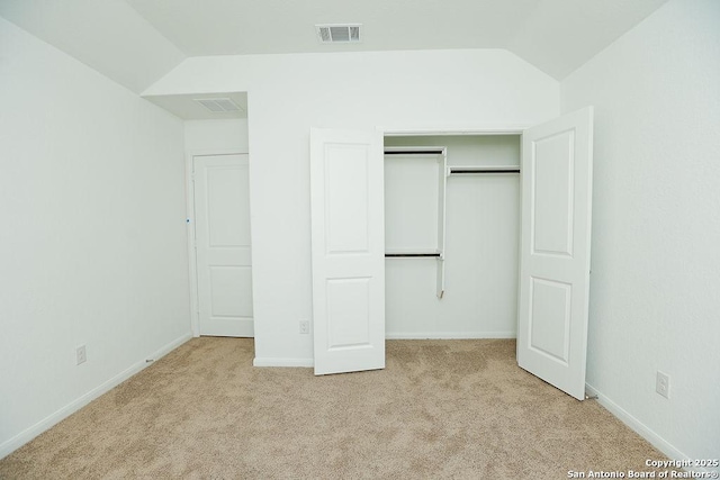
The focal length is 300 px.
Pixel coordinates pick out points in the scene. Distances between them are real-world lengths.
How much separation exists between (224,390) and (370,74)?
2740 millimetres

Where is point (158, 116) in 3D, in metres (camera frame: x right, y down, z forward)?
(-1.90, -1.16, 2.84)

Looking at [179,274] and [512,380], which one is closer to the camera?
[512,380]

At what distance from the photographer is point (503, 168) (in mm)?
2938

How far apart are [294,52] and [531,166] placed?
2.14 m

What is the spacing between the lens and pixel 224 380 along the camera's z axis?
2.40 meters

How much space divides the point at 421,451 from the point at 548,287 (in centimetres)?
148

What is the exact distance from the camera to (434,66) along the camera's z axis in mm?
2496

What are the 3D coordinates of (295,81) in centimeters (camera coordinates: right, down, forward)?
(-54, -133, 253)

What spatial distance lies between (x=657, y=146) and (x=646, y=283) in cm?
77

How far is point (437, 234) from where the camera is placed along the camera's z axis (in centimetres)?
320

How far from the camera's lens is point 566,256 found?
211 cm

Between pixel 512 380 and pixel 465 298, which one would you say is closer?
pixel 512 380

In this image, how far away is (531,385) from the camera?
226 cm

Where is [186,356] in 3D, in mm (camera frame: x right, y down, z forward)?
(-1631, 1098, 2834)

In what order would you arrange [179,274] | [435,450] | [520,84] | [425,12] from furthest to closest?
[179,274], [520,84], [425,12], [435,450]

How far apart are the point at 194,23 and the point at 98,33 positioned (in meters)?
0.59

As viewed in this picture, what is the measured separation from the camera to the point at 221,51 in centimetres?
248

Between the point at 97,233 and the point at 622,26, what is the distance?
3742 millimetres

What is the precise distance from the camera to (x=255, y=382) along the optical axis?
2.35 metres

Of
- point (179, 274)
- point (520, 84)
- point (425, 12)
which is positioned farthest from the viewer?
point (179, 274)

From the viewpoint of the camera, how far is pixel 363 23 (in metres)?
2.17
